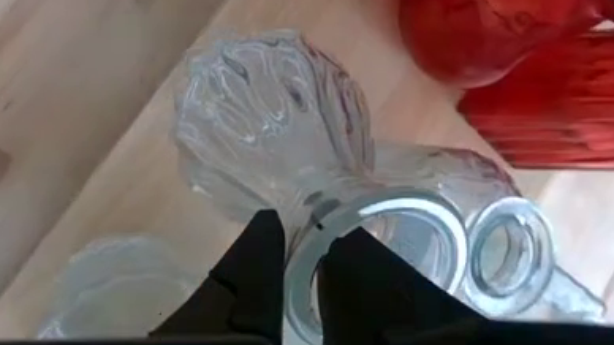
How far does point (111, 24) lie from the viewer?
233 millimetres

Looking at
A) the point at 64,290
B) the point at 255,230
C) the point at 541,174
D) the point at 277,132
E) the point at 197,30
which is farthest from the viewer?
the point at 541,174

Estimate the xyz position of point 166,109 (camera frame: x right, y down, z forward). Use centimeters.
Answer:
(-5.8, -2.6, 20.6)

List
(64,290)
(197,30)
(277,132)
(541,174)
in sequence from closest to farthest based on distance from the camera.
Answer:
(277,132), (64,290), (197,30), (541,174)

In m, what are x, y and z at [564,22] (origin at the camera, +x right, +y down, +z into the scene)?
(0.088, -0.052, 0.186)

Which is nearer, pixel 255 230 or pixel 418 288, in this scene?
pixel 418 288

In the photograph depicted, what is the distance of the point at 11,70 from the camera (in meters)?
0.217

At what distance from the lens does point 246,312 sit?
6.4cm

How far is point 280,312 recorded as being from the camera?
0.067 meters

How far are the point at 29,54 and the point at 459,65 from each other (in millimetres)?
192

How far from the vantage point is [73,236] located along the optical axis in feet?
0.644

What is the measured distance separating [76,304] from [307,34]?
15.0 cm

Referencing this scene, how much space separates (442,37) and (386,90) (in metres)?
0.038

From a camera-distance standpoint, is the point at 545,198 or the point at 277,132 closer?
the point at 277,132

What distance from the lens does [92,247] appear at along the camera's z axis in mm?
200

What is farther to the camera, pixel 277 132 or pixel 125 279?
pixel 125 279

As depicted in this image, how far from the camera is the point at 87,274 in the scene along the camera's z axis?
20.0 cm

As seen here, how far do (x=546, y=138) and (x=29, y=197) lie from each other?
0.237 metres

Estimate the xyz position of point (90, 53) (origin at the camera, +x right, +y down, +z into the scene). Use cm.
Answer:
(-10.2, -5.7, 23.1)

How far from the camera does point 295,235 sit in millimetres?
95

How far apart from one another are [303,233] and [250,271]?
0.068 feet

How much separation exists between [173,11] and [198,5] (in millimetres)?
13

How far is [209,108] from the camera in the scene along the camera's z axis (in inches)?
5.25
